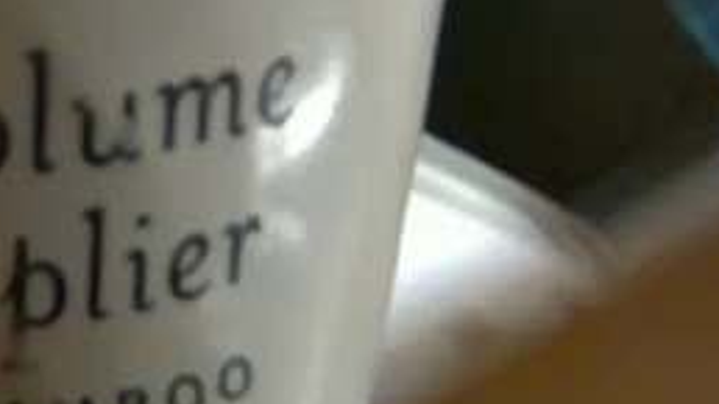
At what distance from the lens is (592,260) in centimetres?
119.8

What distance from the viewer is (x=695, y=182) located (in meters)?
1.211

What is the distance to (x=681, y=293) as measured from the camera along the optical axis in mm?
1219

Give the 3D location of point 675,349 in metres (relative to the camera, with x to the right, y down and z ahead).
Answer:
(0.373, 0.176, 1.212)

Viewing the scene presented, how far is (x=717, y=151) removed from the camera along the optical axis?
118.8 centimetres

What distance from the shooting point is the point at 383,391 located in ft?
4.210

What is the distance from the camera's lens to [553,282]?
117.3 centimetres

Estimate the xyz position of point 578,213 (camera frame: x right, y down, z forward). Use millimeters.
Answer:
(251, 10, 1155)

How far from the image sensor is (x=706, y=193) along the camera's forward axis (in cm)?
119.7

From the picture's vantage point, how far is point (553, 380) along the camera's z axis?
128.1 centimetres

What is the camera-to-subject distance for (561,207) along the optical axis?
1.123 m

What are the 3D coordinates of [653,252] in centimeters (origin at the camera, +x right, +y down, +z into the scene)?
(36.0, 6.0, 124.5)
